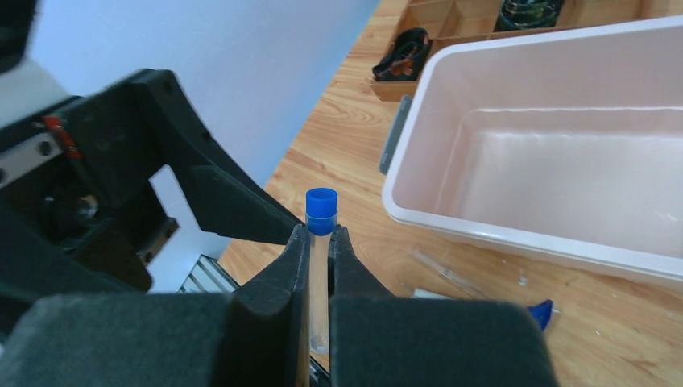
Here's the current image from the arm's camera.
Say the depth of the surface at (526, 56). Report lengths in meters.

The camera is 0.346 m from the surface at (526, 56).

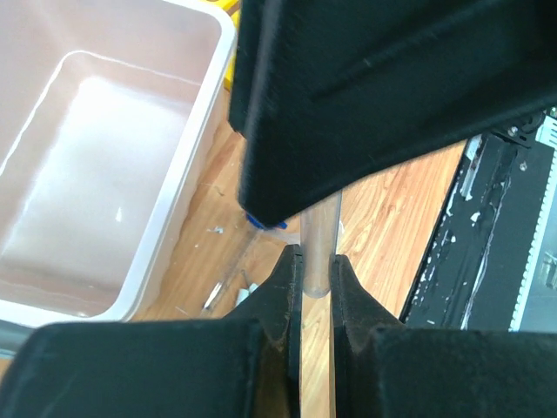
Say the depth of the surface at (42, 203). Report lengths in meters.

The camera is 0.426 m from the surface at (42, 203).

